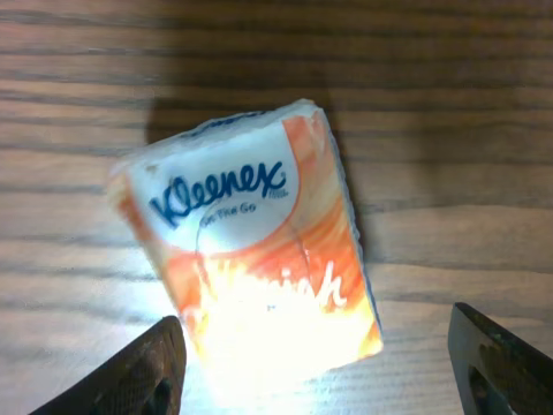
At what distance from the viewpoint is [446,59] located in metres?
0.10

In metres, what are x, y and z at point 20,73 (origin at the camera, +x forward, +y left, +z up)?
(0.104, 0.068, 0.036)

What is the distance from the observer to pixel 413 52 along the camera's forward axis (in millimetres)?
105

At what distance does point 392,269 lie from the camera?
13.0 centimetres

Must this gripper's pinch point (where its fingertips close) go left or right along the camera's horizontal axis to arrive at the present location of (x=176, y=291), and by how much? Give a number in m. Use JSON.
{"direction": "left", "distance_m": 0.032}

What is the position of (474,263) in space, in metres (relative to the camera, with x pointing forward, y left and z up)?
(0.131, -0.072, -0.020)

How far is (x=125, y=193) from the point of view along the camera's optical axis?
0.285 ft

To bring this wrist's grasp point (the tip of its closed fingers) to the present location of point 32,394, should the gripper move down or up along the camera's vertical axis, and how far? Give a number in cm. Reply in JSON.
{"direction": "down", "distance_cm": 3.4}

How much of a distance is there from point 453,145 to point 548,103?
0.108 feet

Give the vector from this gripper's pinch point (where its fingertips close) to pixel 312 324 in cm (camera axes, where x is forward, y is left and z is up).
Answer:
(0.4, -0.2, 0.4)

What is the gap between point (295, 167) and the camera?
8.3 centimetres

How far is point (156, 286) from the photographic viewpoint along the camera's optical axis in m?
0.13

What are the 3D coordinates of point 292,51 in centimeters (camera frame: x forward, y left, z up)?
(10.4, -0.4, 4.4)

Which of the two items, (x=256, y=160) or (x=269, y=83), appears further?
(x=269, y=83)

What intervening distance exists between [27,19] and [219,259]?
7.9 cm

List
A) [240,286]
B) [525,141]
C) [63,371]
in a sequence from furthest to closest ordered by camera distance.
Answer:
[63,371]
[525,141]
[240,286]

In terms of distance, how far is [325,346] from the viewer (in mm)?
102

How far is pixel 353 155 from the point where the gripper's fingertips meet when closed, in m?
0.06

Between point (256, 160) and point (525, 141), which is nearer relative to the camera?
point (256, 160)

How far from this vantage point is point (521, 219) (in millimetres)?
125

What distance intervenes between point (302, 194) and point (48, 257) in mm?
89

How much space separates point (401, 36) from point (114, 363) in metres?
0.11

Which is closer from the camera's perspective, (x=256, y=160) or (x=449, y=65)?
(x=256, y=160)

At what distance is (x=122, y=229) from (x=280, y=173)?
0.209ft

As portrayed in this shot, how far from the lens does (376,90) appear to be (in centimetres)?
10.8

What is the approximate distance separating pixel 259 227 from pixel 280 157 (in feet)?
0.06

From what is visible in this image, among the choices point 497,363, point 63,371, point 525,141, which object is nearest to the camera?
point 497,363
